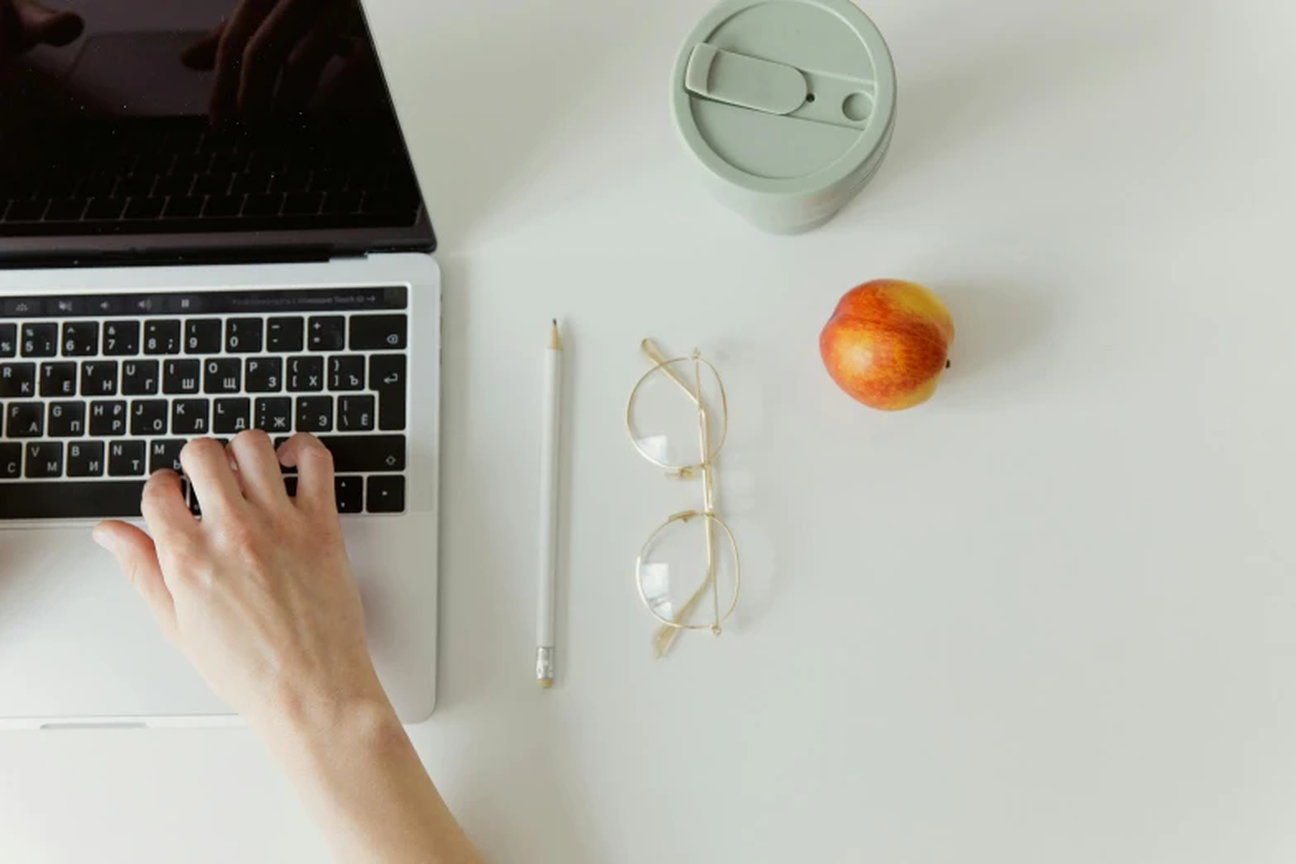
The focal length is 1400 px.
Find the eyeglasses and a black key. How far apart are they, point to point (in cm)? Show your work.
Eyeglasses: at (692, 535), depth: about 67.0 cm
Black key: at (366, 452), depth: about 66.5 cm
Gap across the image: about 16.0 cm
Depth gap = 67.0 - 66.5 = 0.5 cm
Total distance = sqrt(gap across the image^2 + depth gap^2) = sqrt(16.0^2 + 0.5^2) = 16.0 cm
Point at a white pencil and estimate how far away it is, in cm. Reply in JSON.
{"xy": [550, 510], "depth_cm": 66.7}
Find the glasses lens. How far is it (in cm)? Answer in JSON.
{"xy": [691, 573], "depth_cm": 66.5}
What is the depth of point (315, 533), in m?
0.648
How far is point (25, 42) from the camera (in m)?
0.575
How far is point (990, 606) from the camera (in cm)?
65.9
